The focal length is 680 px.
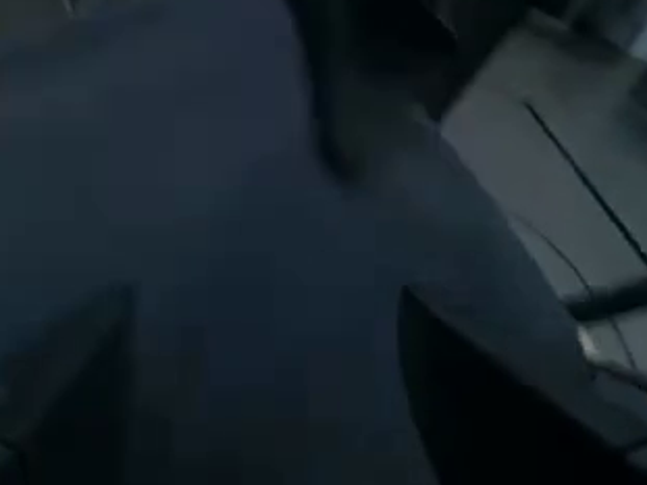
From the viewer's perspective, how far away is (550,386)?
77 mm

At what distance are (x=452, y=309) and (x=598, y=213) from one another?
3968 millimetres

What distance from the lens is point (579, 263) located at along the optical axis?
322.0 centimetres

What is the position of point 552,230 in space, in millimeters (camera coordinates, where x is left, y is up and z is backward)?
(-1057, 66, -3394)

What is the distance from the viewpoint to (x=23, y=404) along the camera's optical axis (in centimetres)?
6.2

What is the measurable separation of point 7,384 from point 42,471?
11mm

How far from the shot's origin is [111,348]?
8.3cm

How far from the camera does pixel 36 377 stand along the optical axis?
0.225 ft

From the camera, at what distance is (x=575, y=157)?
4.35 meters

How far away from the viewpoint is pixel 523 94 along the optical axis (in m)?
4.96

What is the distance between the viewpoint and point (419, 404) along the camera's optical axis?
103mm

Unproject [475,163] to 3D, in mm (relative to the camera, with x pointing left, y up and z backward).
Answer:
(-778, 422, -3700)

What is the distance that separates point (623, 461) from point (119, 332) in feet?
0.19

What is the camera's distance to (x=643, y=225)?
3.91 m

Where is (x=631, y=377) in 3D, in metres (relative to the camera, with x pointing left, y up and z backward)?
(-0.296, -0.131, -0.725)
